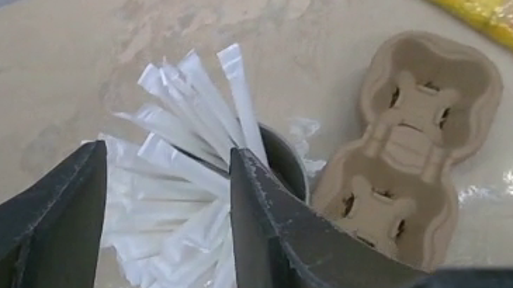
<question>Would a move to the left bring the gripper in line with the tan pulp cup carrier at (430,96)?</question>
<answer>No.</answer>
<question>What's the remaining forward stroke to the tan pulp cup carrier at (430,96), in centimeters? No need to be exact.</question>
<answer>Looks like 23 centimeters.</answer>
